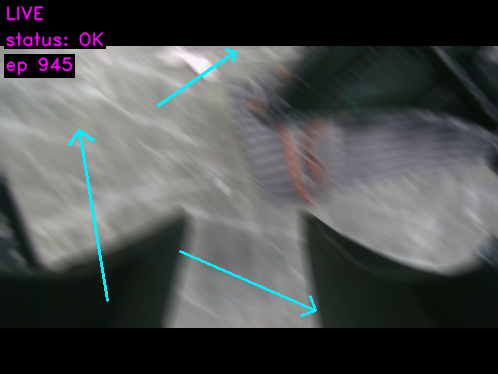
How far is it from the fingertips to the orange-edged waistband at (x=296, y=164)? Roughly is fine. 44 millimetres.
